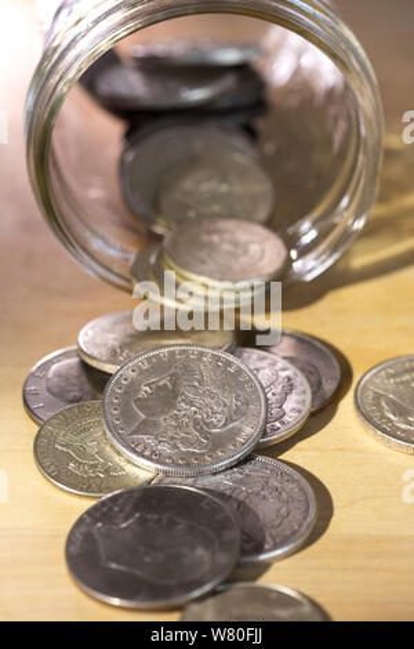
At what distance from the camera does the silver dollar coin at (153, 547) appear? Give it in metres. 0.304
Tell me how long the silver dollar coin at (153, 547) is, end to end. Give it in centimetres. 3.8
